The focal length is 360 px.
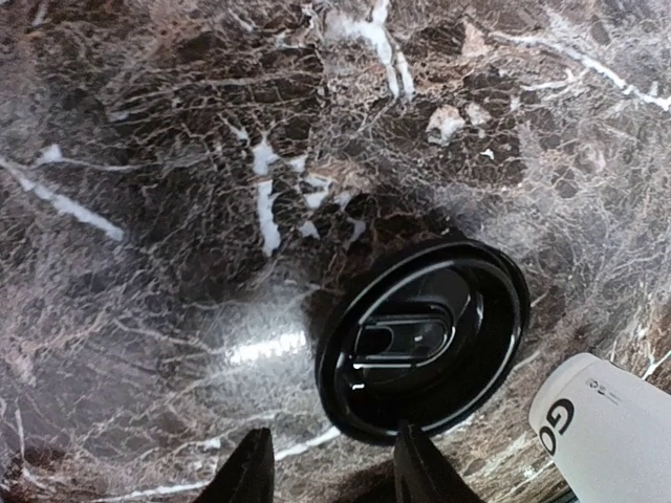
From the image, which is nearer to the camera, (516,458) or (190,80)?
(190,80)

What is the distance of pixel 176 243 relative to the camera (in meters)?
0.118

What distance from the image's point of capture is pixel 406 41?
111 mm

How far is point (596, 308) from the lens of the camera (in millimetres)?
167

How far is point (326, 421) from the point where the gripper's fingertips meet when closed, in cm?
6.4

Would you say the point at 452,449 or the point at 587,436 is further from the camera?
the point at 452,449

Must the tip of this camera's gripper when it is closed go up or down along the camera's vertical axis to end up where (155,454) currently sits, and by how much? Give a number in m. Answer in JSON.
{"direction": "down", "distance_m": 0.044}

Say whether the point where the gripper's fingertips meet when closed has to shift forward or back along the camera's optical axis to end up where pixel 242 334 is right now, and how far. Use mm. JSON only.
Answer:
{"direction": "forward", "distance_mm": 40}

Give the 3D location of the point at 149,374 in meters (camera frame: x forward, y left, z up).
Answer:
(0.131, 0.073, -0.050)

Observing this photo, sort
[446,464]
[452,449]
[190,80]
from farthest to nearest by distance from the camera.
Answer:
[452,449] > [190,80] > [446,464]

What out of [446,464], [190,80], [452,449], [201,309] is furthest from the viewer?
[452,449]

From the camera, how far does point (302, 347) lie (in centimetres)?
13.8

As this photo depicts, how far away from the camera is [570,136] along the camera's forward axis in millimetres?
132

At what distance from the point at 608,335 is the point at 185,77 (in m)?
0.264

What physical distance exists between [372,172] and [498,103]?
60mm

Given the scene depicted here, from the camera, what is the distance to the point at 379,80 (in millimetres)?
113

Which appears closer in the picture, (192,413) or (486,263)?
(486,263)

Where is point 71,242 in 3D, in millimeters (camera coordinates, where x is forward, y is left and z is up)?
(110, 94, 4)

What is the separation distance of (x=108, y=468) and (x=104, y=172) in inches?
5.98

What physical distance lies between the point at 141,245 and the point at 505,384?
184 mm

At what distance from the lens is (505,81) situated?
120mm

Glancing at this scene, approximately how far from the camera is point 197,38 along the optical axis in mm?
99

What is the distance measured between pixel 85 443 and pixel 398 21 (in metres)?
0.233

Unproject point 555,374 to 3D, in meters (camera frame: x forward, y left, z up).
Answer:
(0.171, -0.132, -0.070)

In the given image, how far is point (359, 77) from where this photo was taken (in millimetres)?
112

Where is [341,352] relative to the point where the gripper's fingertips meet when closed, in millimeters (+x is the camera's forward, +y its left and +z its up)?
(26, -2, 20)

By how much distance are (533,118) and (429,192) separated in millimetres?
59
